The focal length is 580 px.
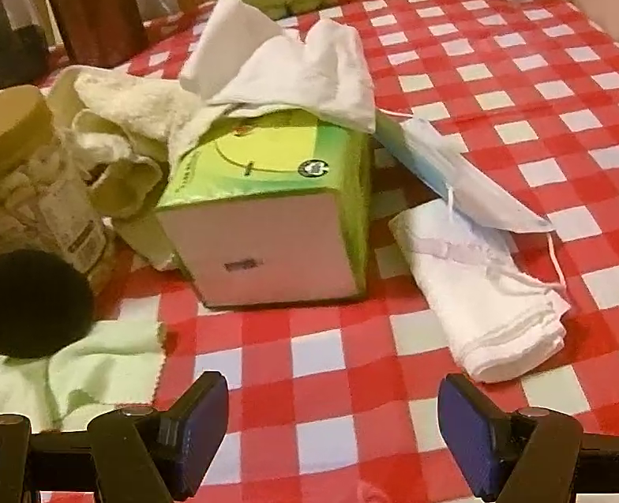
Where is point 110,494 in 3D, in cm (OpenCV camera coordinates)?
(-2.6, 3.2, 7.0)

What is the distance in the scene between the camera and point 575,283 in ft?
0.98

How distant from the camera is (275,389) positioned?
291 millimetres

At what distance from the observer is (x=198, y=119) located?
0.32 m

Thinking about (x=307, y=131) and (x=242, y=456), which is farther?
(x=307, y=131)

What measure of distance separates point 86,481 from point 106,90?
36.5 centimetres

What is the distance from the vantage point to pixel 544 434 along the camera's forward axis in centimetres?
8.5

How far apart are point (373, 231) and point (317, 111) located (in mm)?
90

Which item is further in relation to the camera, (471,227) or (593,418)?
(471,227)

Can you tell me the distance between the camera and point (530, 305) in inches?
10.41

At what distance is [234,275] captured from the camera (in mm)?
319

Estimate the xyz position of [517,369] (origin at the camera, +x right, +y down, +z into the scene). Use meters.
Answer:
(0.096, 0.055, 0.257)

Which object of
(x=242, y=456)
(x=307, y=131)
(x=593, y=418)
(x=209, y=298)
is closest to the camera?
(x=593, y=418)

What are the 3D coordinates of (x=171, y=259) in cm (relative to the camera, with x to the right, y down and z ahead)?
(-8.7, 0.5, 36.9)

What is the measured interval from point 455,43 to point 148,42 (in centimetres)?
41.9

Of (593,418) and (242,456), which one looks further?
(242,456)

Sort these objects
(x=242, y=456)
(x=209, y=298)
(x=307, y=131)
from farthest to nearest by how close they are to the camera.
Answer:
(x=209, y=298) → (x=307, y=131) → (x=242, y=456)

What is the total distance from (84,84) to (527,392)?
359 mm

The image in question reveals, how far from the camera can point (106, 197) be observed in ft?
1.36

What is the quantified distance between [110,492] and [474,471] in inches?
2.46

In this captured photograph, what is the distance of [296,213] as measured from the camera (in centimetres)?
28.4

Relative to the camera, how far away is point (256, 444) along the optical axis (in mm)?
269

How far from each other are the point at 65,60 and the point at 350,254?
2.155 feet
